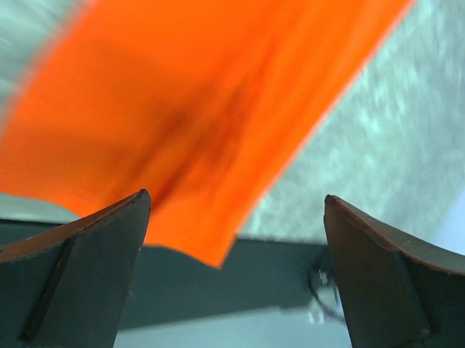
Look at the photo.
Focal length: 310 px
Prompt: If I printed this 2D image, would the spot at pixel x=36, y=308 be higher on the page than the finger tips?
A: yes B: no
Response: B

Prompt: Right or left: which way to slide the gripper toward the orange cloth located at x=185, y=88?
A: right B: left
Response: B

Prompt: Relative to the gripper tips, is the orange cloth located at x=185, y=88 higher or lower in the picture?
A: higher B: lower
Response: A

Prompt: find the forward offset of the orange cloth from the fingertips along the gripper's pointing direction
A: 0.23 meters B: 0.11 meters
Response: B

